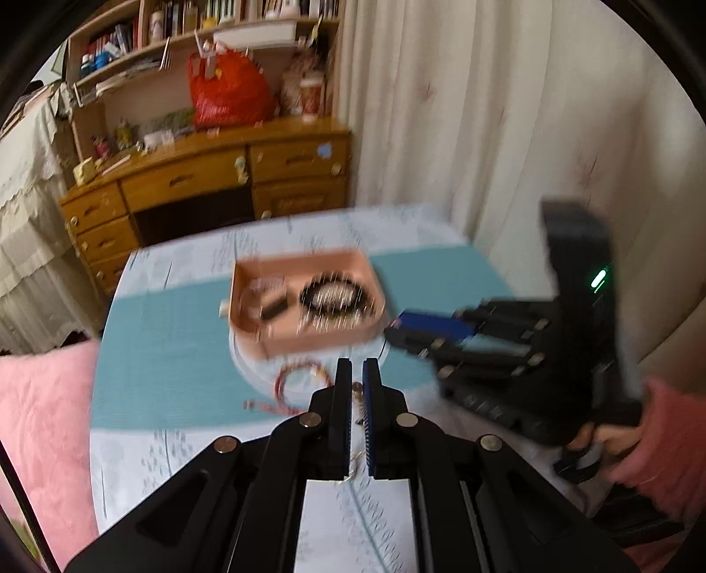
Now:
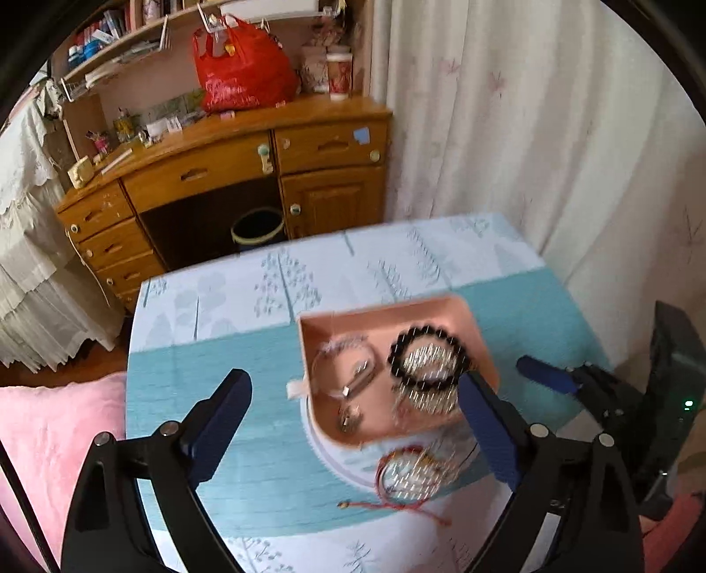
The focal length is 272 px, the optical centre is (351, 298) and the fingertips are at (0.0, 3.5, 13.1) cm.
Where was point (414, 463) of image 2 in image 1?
[309, 375]
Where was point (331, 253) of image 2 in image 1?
[275, 230]
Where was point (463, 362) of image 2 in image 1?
[359, 298]
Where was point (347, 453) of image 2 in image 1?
[258, 364]
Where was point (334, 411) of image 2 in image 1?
[251, 327]
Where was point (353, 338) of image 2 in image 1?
[275, 279]
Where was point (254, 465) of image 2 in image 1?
[187, 370]
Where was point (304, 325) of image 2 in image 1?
[238, 267]
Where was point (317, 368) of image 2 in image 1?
[244, 298]
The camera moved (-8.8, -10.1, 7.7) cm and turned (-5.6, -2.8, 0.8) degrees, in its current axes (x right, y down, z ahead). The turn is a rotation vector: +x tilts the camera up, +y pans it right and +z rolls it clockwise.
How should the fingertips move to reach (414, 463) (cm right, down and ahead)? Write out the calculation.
Match in image 1: (309, 375)
Lens distortion: too large to triangulate
Depth ≈ 22.0 cm
Right of the camera ≈ 6.1 cm
Down from the camera ≈ 15.7 cm
Offset = (right, down, depth) - fingertips = (6.1, 15.7, 22.0) - (0.0, 3.5, 13.1) = (6.1, 12.2, 8.9) cm
Between the fingers? no
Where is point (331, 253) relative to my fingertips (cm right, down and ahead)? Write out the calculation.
Match in image 1: (275, 230)
Lens distortion: too large to triangulate
Depth ≈ 37.9 cm
Right of the camera = (x - centre x) · depth / focal length = (331 - 351) · 37.9 / 272 = -2.8 cm
Down from the camera = (y - centre y) · depth / focal length = (253 - 298) · 37.9 / 272 = -6.3 cm
Offset = (right, down, depth) - fingertips = (-2.8, -6.3, 37.9) - (0.0, 3.5, 13.1) = (-2.8, -9.8, 24.8) cm
Between the fingers? no
